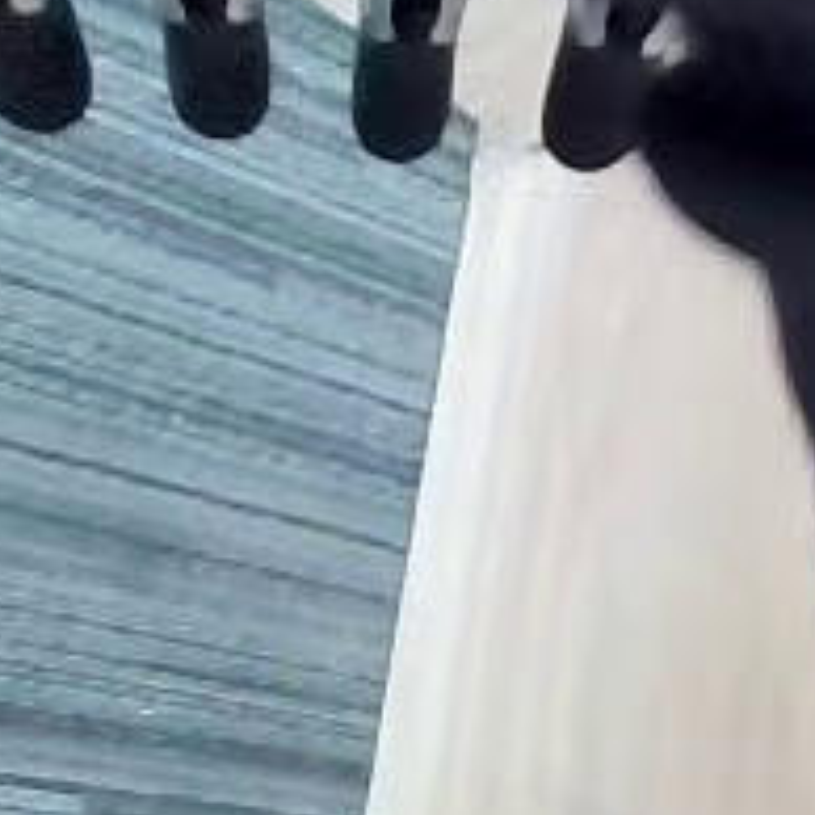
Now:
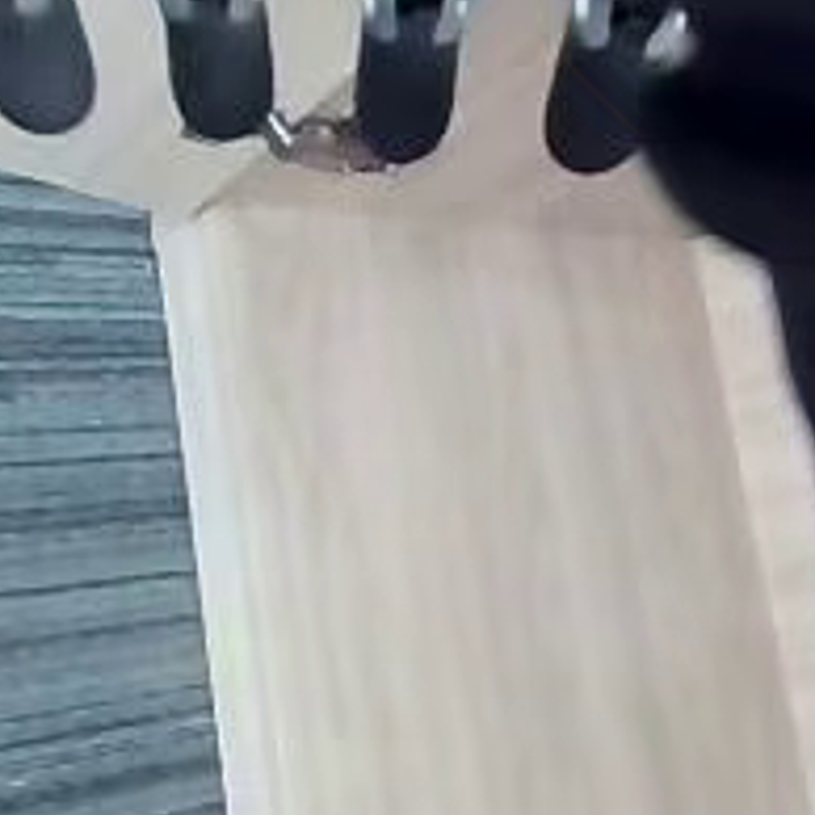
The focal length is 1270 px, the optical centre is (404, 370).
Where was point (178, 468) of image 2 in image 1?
[422, 427]
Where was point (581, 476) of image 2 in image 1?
out of view
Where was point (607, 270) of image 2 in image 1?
out of view
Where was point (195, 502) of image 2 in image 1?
[430, 471]
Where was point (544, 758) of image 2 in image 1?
out of view
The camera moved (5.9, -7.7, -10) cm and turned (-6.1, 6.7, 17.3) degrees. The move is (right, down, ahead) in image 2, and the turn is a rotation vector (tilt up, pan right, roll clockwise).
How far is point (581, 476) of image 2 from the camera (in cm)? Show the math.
Match in image 1: out of view, so can't triangulate
Depth ≈ 67.7 cm
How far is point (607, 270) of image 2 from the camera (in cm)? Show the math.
Match in image 1: out of view, so can't triangulate
Depth ≈ 71.2 cm
